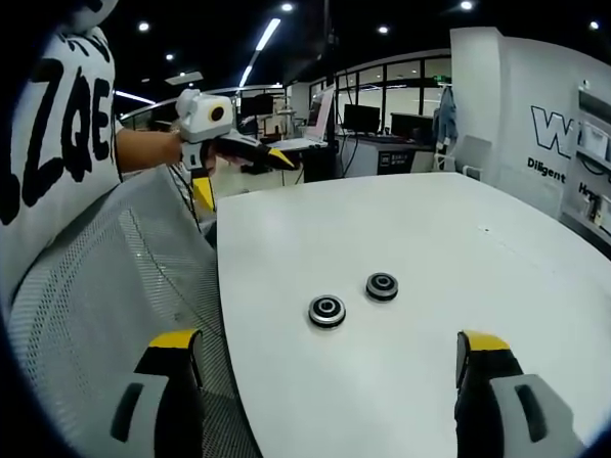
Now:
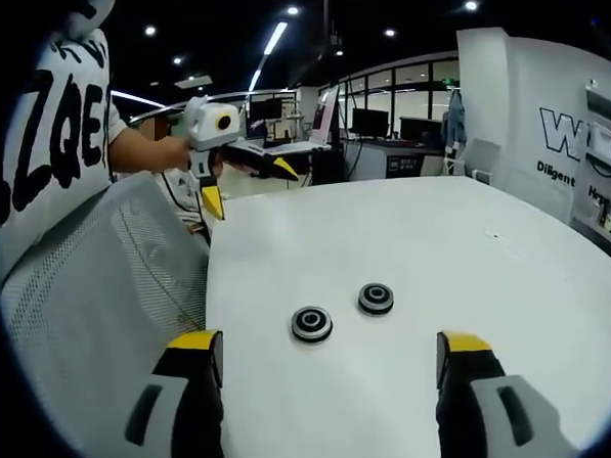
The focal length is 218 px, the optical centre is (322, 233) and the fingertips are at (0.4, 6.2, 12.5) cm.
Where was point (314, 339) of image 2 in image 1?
[330, 325]
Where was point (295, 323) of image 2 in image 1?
[312, 310]
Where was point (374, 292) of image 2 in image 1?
[380, 281]
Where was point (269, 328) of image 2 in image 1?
[285, 317]
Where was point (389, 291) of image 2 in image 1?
[394, 280]
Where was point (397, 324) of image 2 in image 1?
[403, 310]
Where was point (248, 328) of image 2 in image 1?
[261, 318]
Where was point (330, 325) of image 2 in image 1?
[343, 311]
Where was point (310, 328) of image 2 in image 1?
[326, 314]
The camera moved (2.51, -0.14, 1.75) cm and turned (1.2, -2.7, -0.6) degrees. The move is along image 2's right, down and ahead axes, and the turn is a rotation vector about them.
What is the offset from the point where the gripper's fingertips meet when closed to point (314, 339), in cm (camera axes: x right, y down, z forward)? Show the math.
Same point in image 1: (330, 325)
Lens distortion: too large to triangulate
Depth ≈ 20.0 cm
Right of the camera ≈ -0.9 cm
Down from the camera ≈ 10.6 cm
Offset = (right, down, depth) - fingertips = (-0.9, 10.6, 20.0) - (0.4, 6.2, 12.5) = (-1.3, 4.4, 7.5) cm
Would closing now pinch that exact spot? no
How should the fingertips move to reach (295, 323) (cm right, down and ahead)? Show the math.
Same point in image 1: (312, 310)
Lens distortion: too large to triangulate
Depth ≈ 21.1 cm
Right of the camera ≈ -2.9 cm
Down from the camera ≈ 9.3 cm
Offset = (right, down, depth) - fingertips = (-2.9, 9.3, 21.1) - (0.4, 6.2, 12.5) = (-3.3, 3.1, 8.6) cm
Would closing now pinch that exact spot? no
